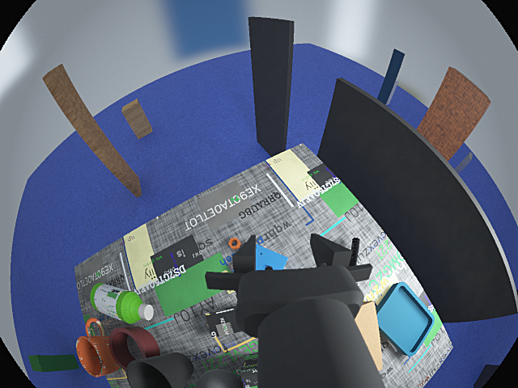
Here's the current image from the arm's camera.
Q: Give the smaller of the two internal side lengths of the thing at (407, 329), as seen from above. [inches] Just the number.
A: 3.3
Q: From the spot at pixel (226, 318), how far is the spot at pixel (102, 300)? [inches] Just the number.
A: 9.3
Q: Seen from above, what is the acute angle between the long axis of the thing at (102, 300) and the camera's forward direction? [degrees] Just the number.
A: 88
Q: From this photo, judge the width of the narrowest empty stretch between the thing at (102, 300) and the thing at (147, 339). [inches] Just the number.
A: 0.4
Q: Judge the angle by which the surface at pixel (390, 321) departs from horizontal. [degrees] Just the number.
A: 0
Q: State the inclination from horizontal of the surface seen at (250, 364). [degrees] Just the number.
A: 90
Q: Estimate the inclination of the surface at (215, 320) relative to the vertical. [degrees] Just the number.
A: 90
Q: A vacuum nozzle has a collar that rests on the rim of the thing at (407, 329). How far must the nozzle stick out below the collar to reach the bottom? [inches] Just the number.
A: 0.5
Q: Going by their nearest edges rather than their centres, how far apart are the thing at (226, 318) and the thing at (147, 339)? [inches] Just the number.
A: 4.8
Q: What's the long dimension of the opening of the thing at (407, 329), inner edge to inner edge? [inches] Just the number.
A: 5.5
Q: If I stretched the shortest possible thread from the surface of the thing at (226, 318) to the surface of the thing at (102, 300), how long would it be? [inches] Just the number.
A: 4.0
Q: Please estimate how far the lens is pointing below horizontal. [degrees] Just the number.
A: 59
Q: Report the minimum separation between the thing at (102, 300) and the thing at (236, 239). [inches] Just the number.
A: 7.4
